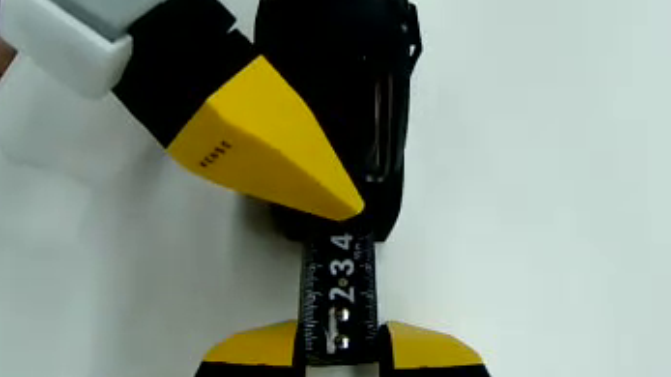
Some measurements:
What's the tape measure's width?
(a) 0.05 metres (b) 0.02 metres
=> (b) 0.02 metres
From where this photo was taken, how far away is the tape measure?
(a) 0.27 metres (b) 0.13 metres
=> (b) 0.13 metres
